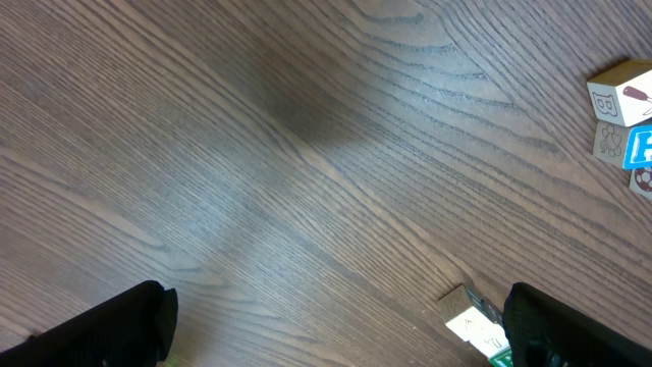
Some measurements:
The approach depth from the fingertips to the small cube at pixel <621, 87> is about 6 inches.
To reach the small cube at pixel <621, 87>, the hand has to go right.
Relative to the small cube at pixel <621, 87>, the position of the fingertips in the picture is lower.
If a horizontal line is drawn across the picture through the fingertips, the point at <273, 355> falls below it.
